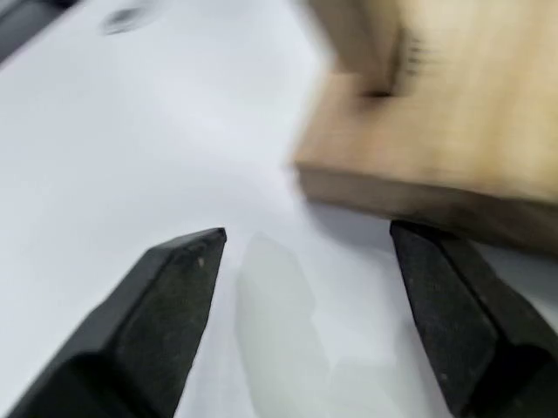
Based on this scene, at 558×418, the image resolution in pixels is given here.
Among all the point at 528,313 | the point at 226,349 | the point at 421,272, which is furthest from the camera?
the point at 226,349

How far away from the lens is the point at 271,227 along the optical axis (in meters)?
0.12

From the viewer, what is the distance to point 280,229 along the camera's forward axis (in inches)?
4.63

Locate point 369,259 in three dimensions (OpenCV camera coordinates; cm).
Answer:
(3.2, 1.4, 10.2)

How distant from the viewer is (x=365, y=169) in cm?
7.9

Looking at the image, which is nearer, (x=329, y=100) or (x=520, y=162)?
(x=520, y=162)

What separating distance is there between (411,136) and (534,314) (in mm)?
52

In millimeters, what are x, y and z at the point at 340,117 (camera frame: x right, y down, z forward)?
(19, -36, 90)

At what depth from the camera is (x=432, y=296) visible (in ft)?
0.22

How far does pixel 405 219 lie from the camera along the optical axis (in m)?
0.10

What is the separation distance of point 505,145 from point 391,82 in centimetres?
3.7

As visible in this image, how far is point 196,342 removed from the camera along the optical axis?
0.07 metres

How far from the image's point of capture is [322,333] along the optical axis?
0.10m

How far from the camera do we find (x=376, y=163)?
0.08 m

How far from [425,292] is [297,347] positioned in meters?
0.05

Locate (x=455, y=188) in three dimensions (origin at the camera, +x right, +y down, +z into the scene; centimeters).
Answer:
(4.5, -0.9, 7.1)

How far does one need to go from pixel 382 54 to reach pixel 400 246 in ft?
0.19

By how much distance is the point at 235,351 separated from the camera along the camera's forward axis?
98 millimetres

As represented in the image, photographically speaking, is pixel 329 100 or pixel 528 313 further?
pixel 329 100

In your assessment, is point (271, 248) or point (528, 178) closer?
point (528, 178)

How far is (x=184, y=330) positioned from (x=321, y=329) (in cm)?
4.9

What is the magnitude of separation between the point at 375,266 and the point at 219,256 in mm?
58

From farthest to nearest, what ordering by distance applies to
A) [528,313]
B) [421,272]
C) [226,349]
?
1. [226,349]
2. [421,272]
3. [528,313]
